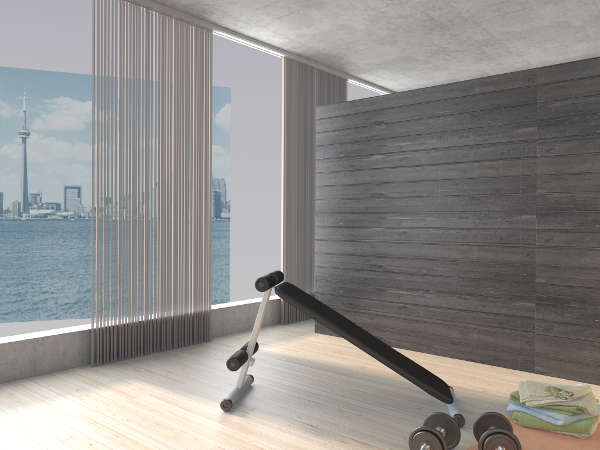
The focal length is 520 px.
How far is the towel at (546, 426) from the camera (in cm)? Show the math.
Endpoints: (512, 417), (599, 422)
Actual size ≈ 46.6 cm
Size in the image = √((599 − 512)² + (422 − 417)²) = 87 px
Distance = focal length × actual size / size in the image = 520 × 46.6 / 87 = 278.5 cm
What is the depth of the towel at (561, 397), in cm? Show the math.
Endpoints: (518, 389), (595, 401)
Actual size ≈ 41.9 cm
Size in the image = √((595 − 518)² + (401 − 389)²) = 78 px
Distance = focal length × actual size / size in the image = 520 × 41.9 / 78 = 279.3 cm
